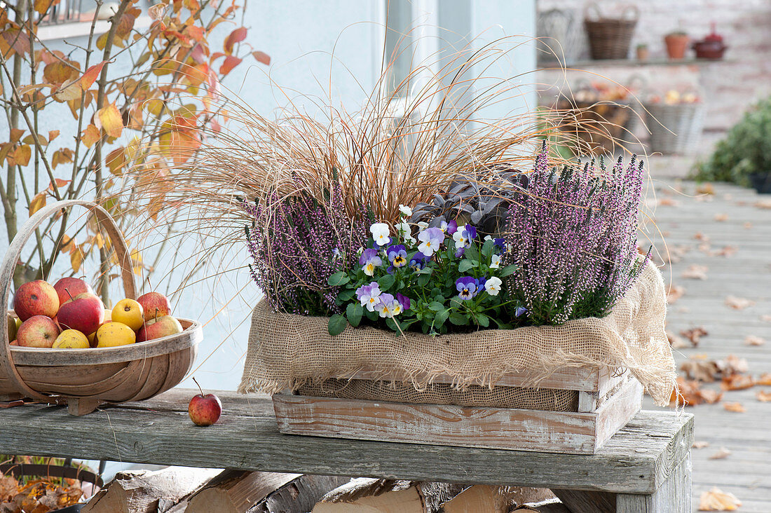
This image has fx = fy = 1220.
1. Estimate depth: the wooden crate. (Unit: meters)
1.6m.
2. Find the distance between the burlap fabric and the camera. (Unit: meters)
1.6m.
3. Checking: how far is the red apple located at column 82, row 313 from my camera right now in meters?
1.7m.
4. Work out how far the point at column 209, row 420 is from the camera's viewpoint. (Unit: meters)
1.7m.
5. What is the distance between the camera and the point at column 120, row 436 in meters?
1.7m.
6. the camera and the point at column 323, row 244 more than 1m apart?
Yep.
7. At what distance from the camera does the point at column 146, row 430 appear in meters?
1.7m.
